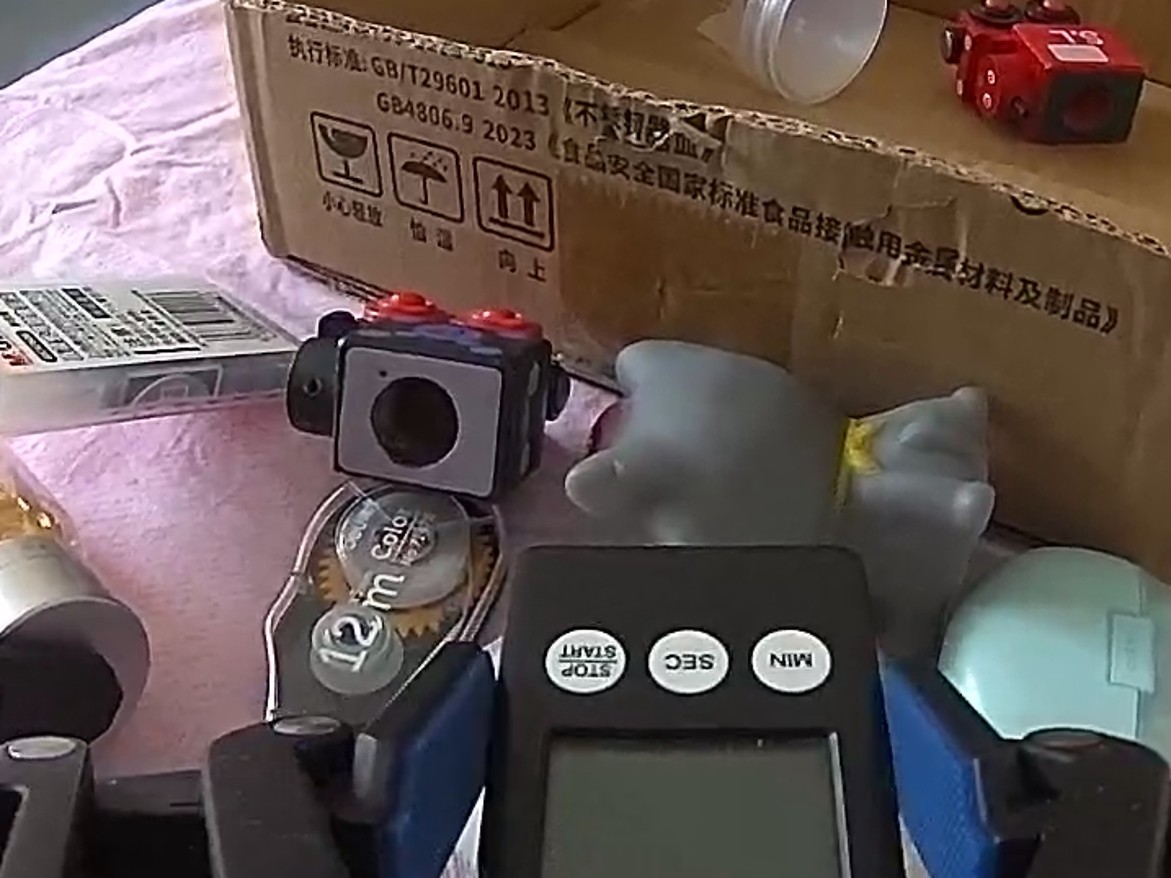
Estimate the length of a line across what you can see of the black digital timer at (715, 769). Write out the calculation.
True size ≈ 4.0 cm
Opposite edges: (489, 769), (890, 769)
Size in the image = 890 - 489 = 401 px
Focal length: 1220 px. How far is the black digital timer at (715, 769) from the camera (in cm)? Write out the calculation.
Depth = focal length * true size / size in the image = 1220 * 4.0 / 401 = 12.2 cm
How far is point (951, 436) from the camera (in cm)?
21.7
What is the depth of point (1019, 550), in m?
0.250
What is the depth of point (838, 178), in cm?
22.0
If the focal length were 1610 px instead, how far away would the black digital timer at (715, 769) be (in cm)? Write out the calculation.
Depth = focal length * true size / size in the image = 1610 * 4.0 / 401 = 16.1 cm
